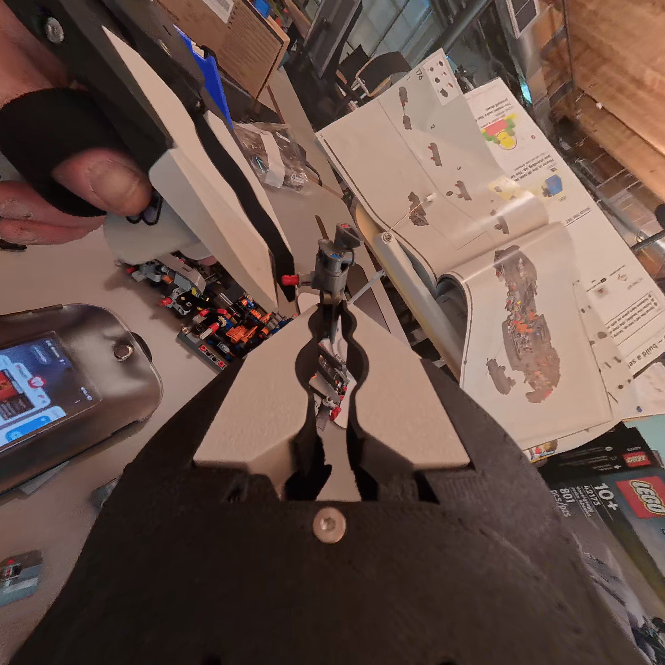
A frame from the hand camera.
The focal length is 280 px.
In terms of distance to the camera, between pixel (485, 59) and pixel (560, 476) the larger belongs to pixel (485, 59).
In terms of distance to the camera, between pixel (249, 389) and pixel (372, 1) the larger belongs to pixel (372, 1).
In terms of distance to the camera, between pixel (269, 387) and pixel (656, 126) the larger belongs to pixel (656, 126).
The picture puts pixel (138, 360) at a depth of 23.2 centimeters.
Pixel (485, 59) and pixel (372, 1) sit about 218.6 centimeters from each other.
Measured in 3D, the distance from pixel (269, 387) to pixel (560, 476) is 47.2 centimeters.
